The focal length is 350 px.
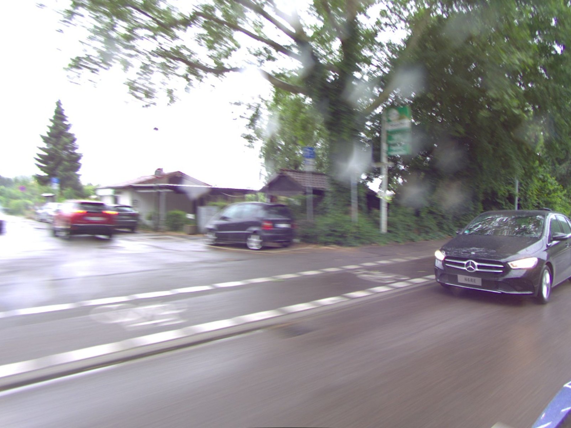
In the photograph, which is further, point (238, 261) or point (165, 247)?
point (165, 247)

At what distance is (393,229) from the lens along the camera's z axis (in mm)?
13988

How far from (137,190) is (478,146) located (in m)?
22.3

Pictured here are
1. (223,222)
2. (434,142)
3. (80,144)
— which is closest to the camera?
(223,222)

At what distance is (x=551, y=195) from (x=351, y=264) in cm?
2739

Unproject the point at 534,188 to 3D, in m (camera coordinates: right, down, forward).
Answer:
(17.20, -1.67, 24.10)

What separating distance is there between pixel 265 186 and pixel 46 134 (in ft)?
81.2

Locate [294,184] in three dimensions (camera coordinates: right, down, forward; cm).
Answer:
(46, -134, 1694)

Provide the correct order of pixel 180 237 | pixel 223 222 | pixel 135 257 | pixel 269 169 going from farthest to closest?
pixel 269 169, pixel 180 237, pixel 223 222, pixel 135 257

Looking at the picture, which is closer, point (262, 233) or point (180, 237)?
point (262, 233)

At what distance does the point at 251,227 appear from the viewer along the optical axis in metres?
11.8

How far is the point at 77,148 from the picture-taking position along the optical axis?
109 ft

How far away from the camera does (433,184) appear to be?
1680 centimetres

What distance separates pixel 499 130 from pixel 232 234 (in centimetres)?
1406

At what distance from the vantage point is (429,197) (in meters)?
16.5

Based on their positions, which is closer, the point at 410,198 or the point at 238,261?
the point at 238,261

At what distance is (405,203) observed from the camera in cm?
1497

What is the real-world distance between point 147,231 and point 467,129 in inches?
657

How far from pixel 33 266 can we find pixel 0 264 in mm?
740

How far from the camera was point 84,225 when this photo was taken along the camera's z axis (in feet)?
43.9

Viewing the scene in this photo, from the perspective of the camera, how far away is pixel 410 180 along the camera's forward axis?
53.4ft

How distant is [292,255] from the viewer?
927 cm

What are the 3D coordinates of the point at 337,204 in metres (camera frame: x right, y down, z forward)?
(1.94, -0.36, 13.11)
